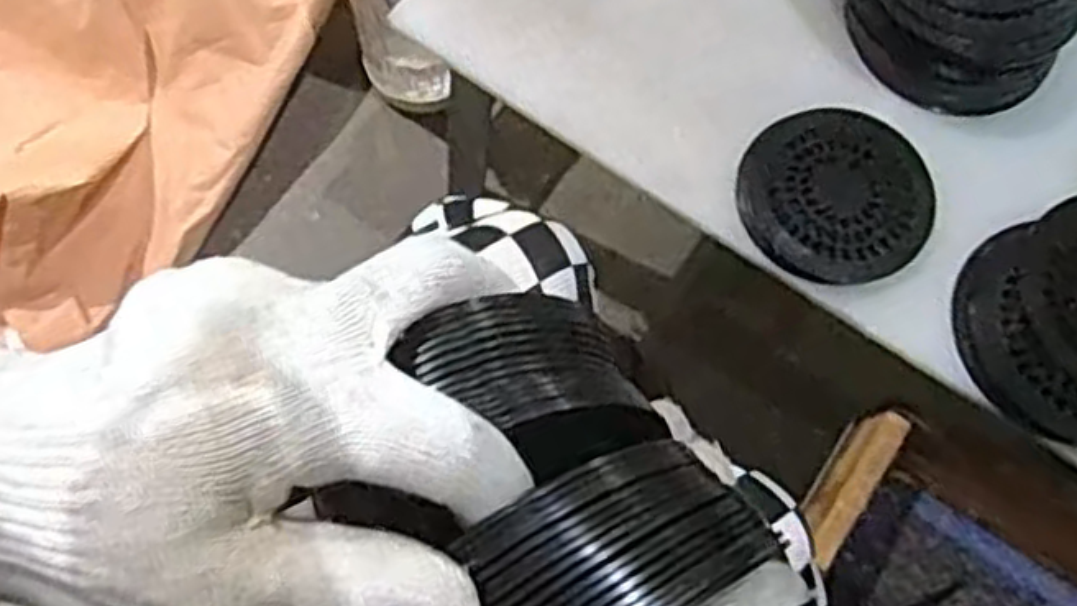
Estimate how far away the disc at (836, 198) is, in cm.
59.4
